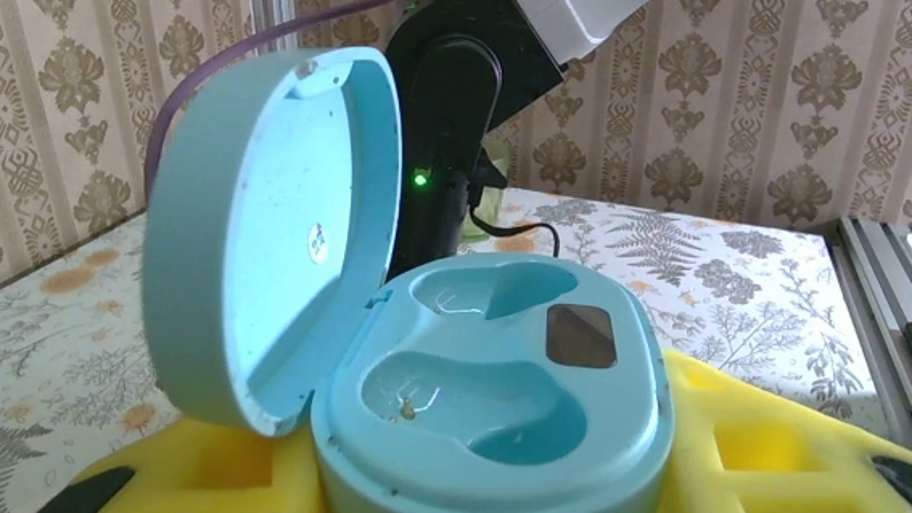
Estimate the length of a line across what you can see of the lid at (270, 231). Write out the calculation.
True size ≈ 3.7 cm
Edge pixels: (251, 428), (288, 52)
Size in pixels = √((288 - 251)² + (428 - 52)²) = 378 px
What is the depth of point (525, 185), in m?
0.822
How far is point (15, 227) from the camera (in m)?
0.563
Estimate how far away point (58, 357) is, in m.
0.462
